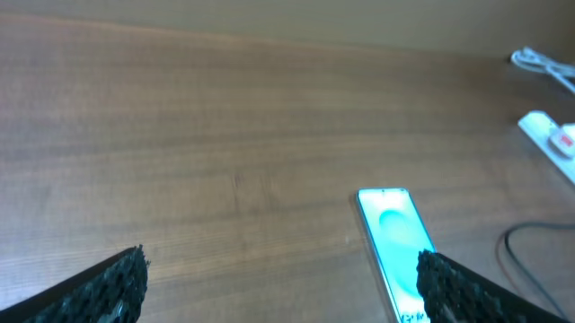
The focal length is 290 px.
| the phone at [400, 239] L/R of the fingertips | right |
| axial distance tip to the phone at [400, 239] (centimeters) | 16.6 |
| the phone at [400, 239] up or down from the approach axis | down |
